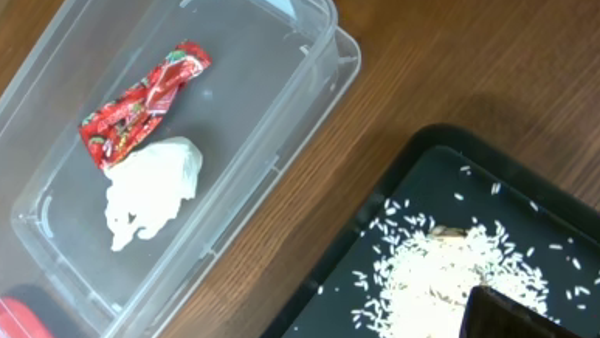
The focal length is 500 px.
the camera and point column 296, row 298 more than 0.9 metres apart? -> no
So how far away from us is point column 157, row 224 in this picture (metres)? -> Looks like 0.411 metres.
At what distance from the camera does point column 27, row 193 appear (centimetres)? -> The depth is 44.4 centimetres.
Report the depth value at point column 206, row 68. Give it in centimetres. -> Estimated at 42.4 centimetres.
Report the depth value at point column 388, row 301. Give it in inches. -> I'd say 15.1 inches.
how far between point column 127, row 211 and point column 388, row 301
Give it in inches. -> Around 8.5 inches.
